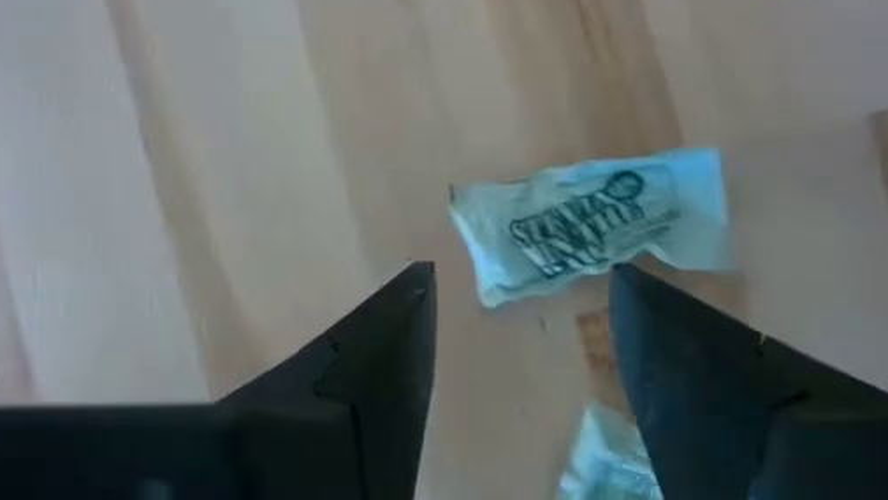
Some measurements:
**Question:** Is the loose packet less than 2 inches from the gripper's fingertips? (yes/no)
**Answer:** Yes.

